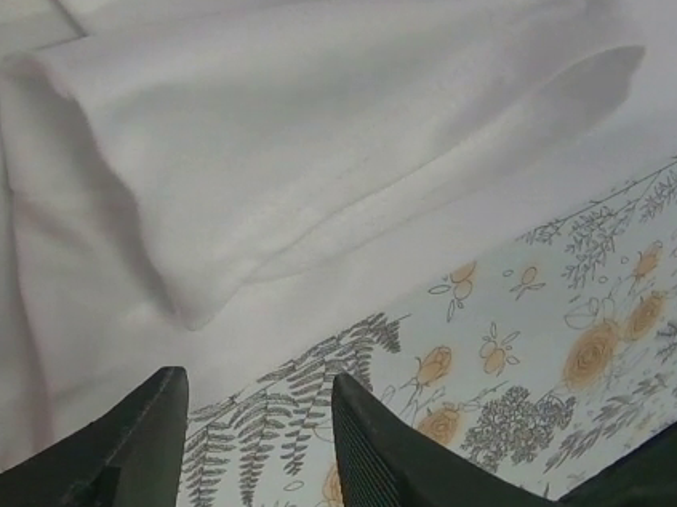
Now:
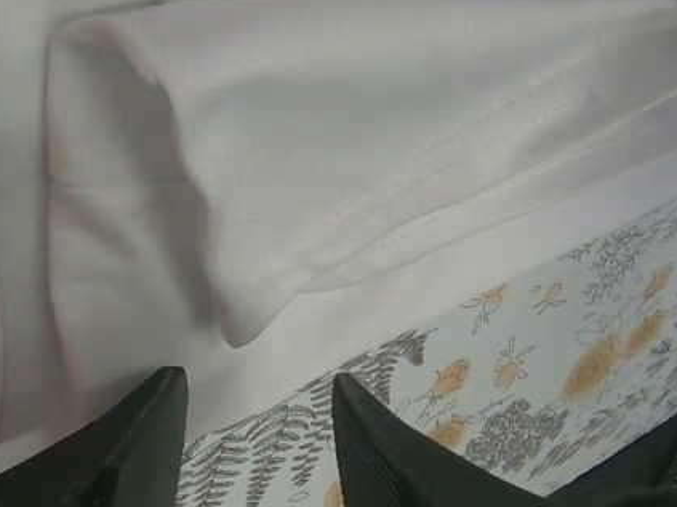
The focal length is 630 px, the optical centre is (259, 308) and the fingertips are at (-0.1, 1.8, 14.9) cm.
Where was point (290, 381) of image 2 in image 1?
[257, 365]
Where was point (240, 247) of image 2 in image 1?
[179, 239]
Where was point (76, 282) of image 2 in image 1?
[41, 277]
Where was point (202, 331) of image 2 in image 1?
[163, 318]
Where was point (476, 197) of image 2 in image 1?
[402, 182]
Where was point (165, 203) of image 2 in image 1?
[110, 205]
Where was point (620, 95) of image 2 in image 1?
[520, 77]
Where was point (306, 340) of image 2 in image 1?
[266, 326]
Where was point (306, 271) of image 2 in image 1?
[250, 259]
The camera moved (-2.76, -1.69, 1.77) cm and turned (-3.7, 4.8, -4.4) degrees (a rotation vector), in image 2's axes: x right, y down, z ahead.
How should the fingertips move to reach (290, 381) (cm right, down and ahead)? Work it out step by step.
Match in image 1: (257, 365)
Lens distortion: small
Corrected for the turn = (257, 365) rotated by (3.7, -4.8, 4.4) degrees = (201, 322)
Disparity in x = 201 - 290 = -89 px
Pixels from centre = 201 - 259 = -58 px
Depth = (focal length * move right - pixels from centre * move ahead) / disparity = (630 * (-2.76) - (-58) * 1.77) / (-89) = (-1738.8 - (-102.66)) / (-89) = -1636.14 / (-89) = 18.4 cm
Right of the camera = (x - centre x) * depth / focal length = (290 - 259) * 18.4 / 630 = 0.9 cm
Down from the camera = (y - centre y) * depth / focal length = (381 - 308) * 18.4 / 630 = 2.1 cm
Offset = (right, down, depth) - fingertips = (0.9, 2.1, 18.4) - (-0.1, 1.8, 14.9) = (1.0, 0.3, 3.5) cm
Between the fingers? no
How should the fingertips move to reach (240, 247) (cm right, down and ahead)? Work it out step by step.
Match in image 1: (179, 239)
Lens distortion: small
Corrected for the turn = (179, 239) rotated by (3.7, -4.8, 4.4) degrees = (131, 188)
Disparity in x = 131 - 240 = -109 px
Pixels from centre = 131 - 259 = -128 px
Depth = (focal length * move right - pixels from centre * move ahead) / disparity = (630 * (-2.76) - (-128) * 1.77) / (-109) = (-1738.8 - (-226.56)) / (-109) = -1512.24 / (-109) = 13.9 cm
Right of the camera = (x - centre x) * depth / focal length = (240 - 259) * 13.9 / 630 = -0.4 cm
Down from the camera = (y - centre y) * depth / focal length = (247 - 308) * 13.9 / 630 = -1.3 cm
Offset = (right, down, depth) - fingertips = (-0.4, -1.3, 13.9) - (-0.1, 1.8, 14.9) = (-0.3, -3.1, -1.0) cm
Between the fingers? no
